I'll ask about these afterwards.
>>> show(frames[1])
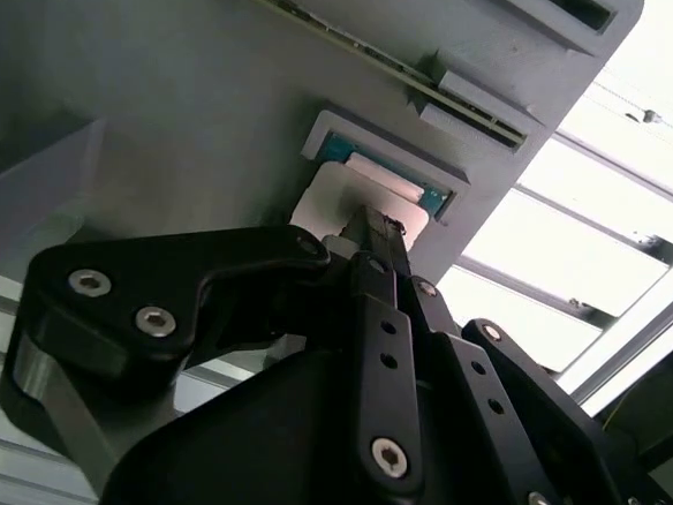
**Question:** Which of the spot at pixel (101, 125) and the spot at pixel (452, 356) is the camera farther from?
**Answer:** The spot at pixel (101, 125)

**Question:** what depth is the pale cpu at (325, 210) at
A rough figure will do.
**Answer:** ~16 cm

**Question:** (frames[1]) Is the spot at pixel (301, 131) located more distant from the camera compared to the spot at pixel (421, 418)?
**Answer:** Yes

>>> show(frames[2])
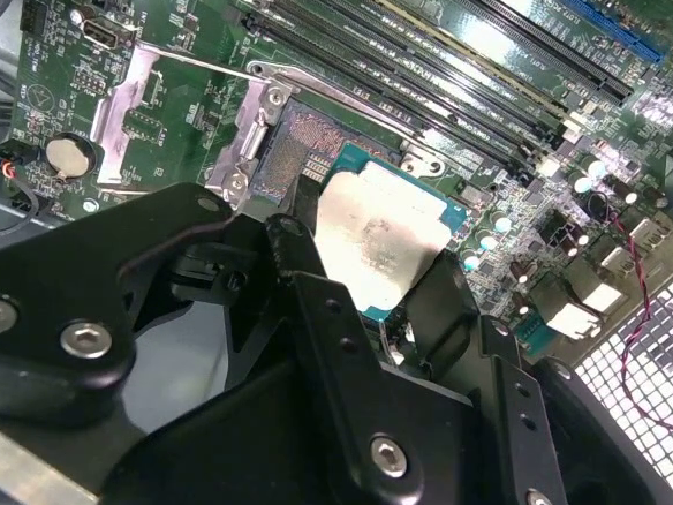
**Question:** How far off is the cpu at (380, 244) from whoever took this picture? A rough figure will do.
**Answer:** ~15 cm

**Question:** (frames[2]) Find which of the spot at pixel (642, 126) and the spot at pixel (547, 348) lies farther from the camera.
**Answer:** The spot at pixel (547, 348)

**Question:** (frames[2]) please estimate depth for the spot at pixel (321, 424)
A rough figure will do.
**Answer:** ~7 cm

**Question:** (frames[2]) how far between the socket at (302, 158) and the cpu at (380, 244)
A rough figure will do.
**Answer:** ~9 cm

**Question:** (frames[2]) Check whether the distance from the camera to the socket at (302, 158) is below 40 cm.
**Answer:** Yes

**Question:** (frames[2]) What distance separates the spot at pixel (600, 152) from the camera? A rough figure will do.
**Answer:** ~22 cm

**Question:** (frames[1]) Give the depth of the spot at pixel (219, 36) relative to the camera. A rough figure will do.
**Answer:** ~15 cm

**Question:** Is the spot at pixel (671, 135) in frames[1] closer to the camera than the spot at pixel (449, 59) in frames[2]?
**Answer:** Yes

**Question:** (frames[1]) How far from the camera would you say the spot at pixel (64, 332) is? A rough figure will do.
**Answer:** ~7 cm

